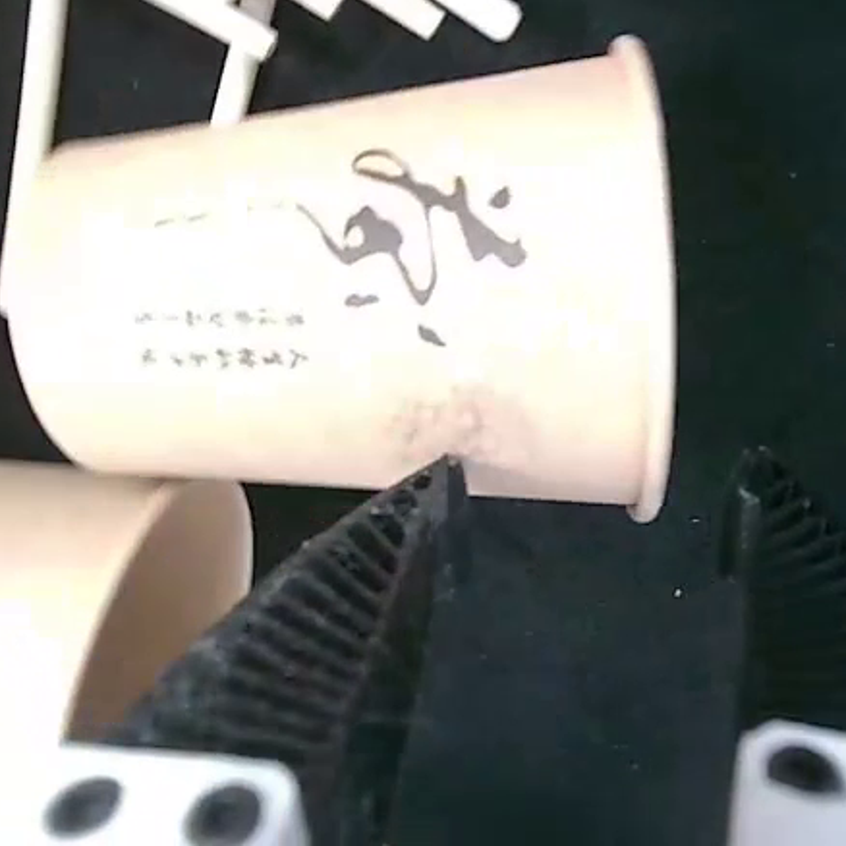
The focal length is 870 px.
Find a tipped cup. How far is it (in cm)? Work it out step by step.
Position in the image: (335, 306)
Edge pixels: (0, 279), (673, 279)
Apparent span = 673 − 0 = 673 px
Real span ≈ 10.8 cm
Depth = focal length × real span ÷ apparent span = 870 × 10.8 ÷ 673 = 14.0 cm
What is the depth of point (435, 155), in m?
0.128
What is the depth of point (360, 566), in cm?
11.0
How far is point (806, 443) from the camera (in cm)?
19.3
